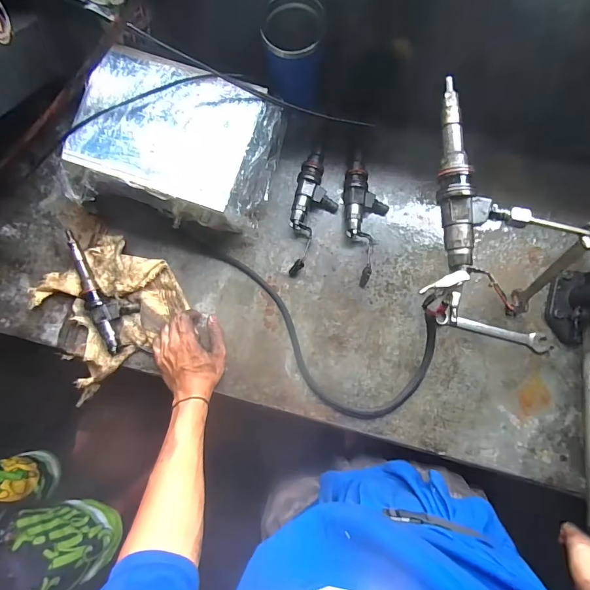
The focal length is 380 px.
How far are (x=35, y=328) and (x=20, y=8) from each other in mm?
445

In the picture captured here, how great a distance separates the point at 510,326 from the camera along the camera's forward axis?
59.7cm

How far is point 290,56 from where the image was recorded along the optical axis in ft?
1.655

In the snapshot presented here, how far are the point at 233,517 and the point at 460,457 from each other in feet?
1.554

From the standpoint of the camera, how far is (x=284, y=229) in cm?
62.9

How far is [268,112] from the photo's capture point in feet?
1.790

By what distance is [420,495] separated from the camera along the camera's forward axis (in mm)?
498

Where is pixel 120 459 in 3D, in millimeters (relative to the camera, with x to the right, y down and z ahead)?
(-808, 760, 1744)

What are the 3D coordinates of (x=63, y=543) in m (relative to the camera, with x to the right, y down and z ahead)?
(-0.500, 0.538, 0.817)

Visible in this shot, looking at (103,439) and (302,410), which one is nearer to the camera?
(302,410)

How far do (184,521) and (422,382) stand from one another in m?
0.386

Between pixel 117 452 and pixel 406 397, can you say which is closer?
pixel 406 397

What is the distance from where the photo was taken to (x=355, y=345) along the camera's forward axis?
602mm

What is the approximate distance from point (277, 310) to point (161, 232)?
9.03 inches

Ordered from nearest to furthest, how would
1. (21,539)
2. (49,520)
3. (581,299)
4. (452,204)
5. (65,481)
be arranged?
(452,204)
(581,299)
(21,539)
(49,520)
(65,481)

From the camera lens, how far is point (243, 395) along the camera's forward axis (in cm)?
60.7

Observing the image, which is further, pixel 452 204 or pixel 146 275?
pixel 146 275

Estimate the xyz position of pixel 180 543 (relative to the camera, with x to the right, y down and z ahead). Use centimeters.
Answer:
(-11.9, 26.0, 39.5)

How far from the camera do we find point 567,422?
0.577m

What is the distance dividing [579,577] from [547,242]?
1.486ft

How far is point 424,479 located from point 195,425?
337mm

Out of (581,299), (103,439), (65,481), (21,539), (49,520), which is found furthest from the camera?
(103,439)

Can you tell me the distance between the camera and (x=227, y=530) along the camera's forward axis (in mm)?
758
